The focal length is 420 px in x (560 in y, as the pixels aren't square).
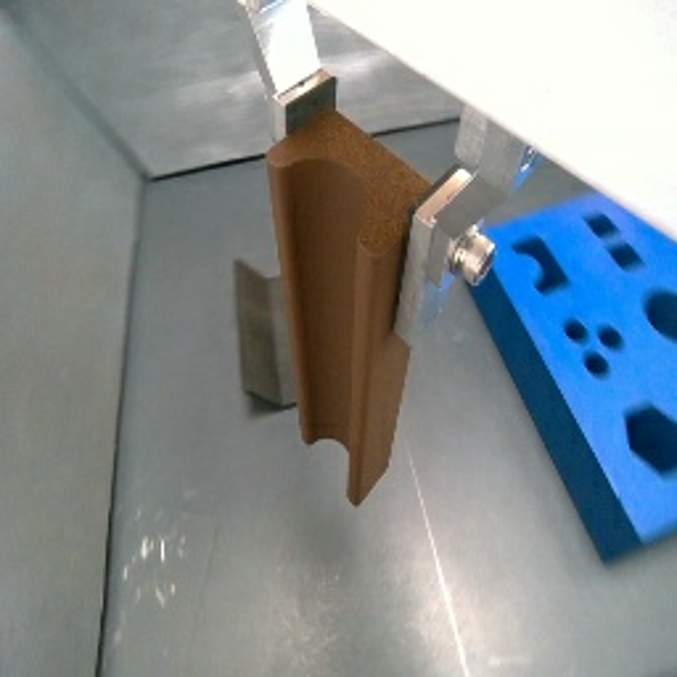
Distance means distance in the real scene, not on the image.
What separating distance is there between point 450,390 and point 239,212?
296mm

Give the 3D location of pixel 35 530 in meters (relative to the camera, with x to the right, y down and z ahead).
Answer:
(-0.211, 0.101, 0.293)

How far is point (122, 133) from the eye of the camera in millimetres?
528

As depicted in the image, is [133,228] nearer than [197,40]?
Yes

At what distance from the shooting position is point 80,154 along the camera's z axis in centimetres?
48.4

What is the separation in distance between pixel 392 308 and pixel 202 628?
10.23 inches

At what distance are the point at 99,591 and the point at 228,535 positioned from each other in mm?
96

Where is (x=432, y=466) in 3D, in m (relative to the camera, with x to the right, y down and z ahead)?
(0.085, 0.079, 0.346)

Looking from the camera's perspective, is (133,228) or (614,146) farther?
(133,228)

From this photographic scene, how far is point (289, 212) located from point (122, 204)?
43.1cm

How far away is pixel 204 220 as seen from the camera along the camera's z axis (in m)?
0.50

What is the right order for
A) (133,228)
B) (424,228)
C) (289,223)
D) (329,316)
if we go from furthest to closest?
(133,228)
(329,316)
(289,223)
(424,228)

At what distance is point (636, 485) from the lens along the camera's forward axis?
279mm

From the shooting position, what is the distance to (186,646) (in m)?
0.29

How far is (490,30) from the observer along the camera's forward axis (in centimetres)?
7.1

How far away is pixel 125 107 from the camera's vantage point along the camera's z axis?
525 millimetres

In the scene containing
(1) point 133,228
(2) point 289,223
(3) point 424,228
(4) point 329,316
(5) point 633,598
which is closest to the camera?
(3) point 424,228

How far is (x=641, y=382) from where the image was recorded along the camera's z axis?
314 millimetres

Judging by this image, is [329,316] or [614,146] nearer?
[614,146]

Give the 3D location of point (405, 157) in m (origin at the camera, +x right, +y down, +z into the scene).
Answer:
(0.098, -0.179, 0.536)

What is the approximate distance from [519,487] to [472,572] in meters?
0.07

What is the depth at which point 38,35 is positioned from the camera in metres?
0.51

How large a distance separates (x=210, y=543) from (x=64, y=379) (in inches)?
6.56
